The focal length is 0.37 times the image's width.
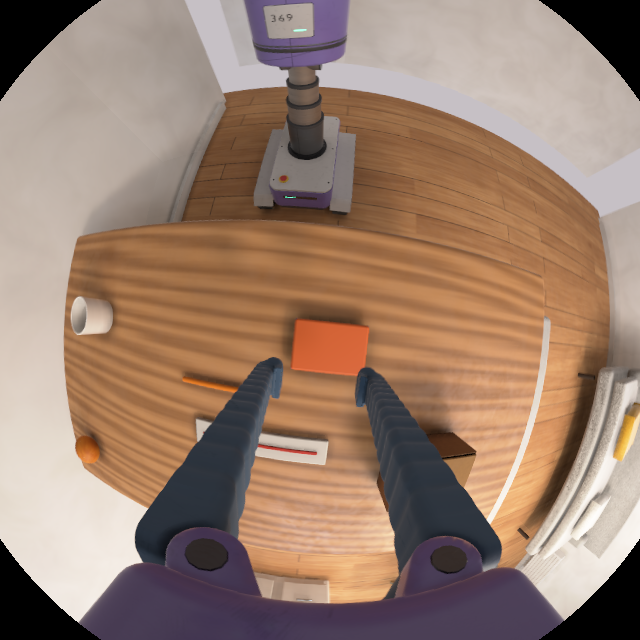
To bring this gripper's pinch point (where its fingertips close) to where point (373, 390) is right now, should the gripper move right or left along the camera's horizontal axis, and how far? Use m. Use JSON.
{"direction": "right", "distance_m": 0.053}

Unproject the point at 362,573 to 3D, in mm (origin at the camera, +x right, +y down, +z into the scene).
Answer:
(365, 2180, 1125)

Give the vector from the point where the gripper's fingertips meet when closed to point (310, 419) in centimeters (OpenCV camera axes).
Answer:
(-1.8, 11.3, 13.1)

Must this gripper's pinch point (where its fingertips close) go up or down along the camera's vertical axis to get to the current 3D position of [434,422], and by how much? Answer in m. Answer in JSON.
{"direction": "down", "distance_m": 0.139}

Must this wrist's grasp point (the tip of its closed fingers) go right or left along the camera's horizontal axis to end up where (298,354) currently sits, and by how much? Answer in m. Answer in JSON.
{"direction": "left", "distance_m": 0.036}

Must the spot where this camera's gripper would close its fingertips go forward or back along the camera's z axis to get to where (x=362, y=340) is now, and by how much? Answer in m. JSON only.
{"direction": "forward", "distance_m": 0.106}

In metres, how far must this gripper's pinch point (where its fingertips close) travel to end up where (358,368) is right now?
0.125

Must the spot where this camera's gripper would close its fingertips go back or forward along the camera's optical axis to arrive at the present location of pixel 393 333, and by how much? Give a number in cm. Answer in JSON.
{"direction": "forward", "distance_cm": 13.4}

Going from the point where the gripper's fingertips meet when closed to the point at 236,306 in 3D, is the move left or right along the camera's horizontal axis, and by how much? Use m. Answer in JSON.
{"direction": "left", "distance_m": 0.159}

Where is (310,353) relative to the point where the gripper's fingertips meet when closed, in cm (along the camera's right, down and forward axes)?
(-1.5, -2.2, 10.5)

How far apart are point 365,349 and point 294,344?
0.404 ft

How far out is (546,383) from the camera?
116.1cm

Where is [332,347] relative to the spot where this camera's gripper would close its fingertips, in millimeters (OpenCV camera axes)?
(22, -32, 105)

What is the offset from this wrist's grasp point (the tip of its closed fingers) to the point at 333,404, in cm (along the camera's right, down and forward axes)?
(2.6, 8.1, 13.1)

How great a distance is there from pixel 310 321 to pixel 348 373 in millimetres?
112

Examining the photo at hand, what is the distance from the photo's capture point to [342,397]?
1.391ft

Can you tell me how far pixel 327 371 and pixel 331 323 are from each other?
83 mm

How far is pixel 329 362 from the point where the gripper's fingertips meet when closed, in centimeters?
10.6

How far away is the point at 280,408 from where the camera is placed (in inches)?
16.67

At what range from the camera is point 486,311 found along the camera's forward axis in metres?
0.428
